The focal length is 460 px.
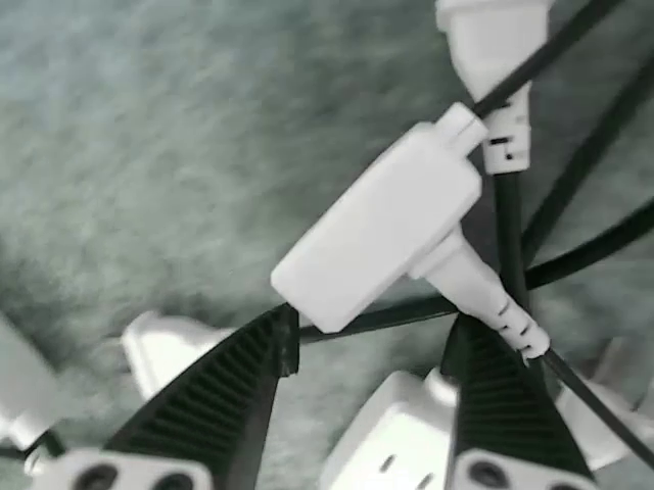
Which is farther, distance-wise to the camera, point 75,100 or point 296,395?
point 296,395

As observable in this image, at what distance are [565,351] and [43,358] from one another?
169mm

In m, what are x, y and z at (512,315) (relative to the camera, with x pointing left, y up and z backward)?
(-0.042, -0.017, -0.110)

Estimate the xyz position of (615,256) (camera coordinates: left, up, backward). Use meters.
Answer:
(-0.074, -0.003, -0.123)

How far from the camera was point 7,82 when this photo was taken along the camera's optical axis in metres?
0.131

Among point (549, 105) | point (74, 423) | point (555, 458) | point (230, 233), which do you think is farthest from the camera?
point (74, 423)

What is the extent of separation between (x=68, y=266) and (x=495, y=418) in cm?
13.2

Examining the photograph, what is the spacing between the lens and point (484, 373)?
9.9 centimetres

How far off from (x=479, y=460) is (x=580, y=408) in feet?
0.249

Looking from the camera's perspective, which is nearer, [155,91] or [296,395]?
[155,91]

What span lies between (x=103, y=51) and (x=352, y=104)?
2.71 inches

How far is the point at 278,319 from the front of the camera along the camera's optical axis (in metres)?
0.118

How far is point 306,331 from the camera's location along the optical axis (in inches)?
5.59

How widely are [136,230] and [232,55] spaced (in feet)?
0.195

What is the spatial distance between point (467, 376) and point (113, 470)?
68 mm

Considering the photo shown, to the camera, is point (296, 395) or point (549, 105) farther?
point (296, 395)

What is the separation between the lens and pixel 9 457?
0.565 feet

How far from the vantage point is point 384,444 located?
0.423 feet

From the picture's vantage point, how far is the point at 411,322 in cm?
13.6

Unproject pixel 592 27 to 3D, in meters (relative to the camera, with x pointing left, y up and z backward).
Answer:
(-0.060, 0.051, -0.108)

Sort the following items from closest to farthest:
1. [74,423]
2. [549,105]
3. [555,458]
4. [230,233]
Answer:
[555,458], [549,105], [230,233], [74,423]

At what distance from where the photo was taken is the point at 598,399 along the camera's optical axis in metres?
0.123

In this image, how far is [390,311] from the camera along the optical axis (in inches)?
5.38
